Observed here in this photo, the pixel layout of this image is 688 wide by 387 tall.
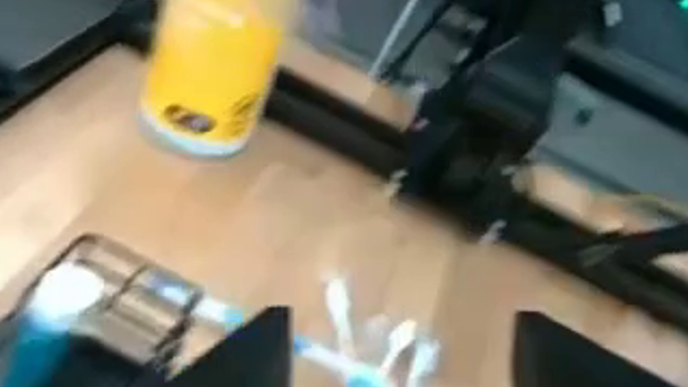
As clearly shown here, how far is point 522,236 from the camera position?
2.284 ft

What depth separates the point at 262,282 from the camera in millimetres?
540

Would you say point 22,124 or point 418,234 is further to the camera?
point 418,234

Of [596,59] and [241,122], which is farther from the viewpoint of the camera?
[596,59]

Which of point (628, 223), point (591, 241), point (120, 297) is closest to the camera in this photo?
point (120, 297)

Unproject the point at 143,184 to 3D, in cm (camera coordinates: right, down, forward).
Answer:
(-16.2, -0.7, 56.6)

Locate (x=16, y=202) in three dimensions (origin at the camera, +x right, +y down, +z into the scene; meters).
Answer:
(-0.238, 0.006, 0.503)

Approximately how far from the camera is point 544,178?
0.811 meters

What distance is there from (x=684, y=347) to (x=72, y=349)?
0.570 metres

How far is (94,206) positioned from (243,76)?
0.514ft

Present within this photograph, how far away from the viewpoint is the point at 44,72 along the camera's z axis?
59.8 centimetres

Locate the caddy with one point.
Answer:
[107, 323]

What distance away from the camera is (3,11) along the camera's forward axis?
2073 millimetres

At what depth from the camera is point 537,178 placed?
0.806 metres

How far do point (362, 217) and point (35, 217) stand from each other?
278mm

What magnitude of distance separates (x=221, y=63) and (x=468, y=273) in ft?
0.943

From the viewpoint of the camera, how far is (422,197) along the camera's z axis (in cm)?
69.5

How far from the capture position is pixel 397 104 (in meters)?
0.810
